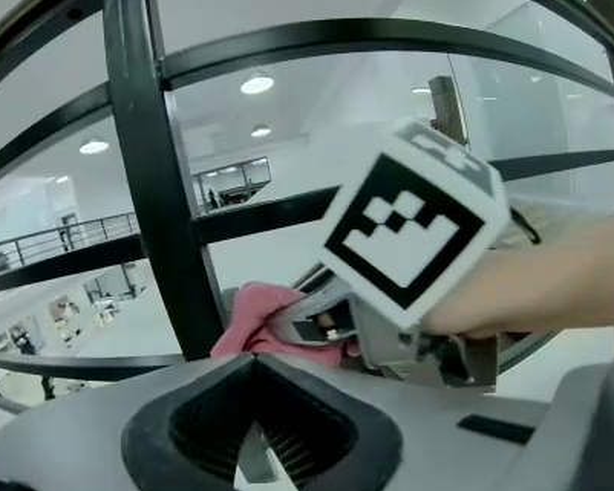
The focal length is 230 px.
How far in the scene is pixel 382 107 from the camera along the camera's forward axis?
3131 mm

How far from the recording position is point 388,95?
2.866 meters

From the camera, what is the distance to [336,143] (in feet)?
5.840

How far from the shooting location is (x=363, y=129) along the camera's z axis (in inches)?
70.54

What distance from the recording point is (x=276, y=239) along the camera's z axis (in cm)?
189.9

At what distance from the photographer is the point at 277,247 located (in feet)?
6.277

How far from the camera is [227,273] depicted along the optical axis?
1896 mm
